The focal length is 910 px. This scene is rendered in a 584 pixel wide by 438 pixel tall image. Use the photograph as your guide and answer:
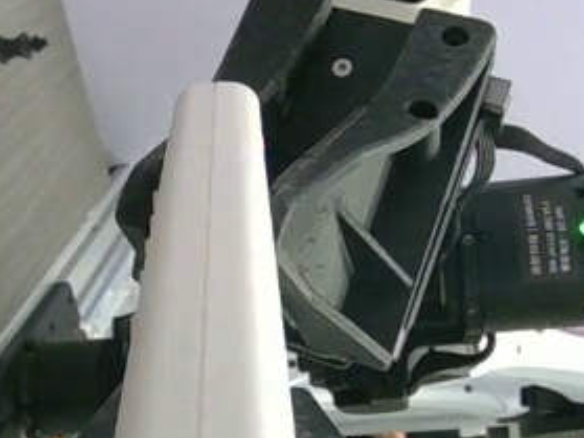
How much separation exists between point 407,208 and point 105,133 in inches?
24.66

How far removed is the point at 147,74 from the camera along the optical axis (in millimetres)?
809

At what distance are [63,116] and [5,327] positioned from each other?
8.30 inches

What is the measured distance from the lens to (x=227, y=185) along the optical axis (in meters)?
0.126

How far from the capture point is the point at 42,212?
26.49 inches

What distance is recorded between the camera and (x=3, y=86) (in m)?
0.632

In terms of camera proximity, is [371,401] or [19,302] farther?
[19,302]

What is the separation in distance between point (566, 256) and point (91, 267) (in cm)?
50.1

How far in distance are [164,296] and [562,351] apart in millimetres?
415

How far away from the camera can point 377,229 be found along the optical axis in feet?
0.808

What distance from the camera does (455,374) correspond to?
40.8 cm

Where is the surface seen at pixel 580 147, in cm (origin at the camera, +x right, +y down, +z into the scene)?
(24.9, -6.0, 81.1)

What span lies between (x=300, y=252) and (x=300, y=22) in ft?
0.308

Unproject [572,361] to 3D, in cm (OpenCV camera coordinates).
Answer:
(14.7, 7.6, 48.3)

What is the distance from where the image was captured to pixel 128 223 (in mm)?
184

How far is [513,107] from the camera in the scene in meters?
0.800

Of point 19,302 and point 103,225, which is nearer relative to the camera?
point 19,302

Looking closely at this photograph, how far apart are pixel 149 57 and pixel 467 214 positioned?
52.7 cm

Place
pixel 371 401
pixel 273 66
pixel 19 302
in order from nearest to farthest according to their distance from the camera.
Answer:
pixel 273 66 < pixel 371 401 < pixel 19 302

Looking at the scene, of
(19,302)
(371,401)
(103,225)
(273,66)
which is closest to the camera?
(273,66)

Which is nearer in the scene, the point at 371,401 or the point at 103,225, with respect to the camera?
the point at 371,401

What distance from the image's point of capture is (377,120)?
224 millimetres

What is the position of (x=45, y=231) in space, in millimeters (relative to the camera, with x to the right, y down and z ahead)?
(-186, 10, 668)
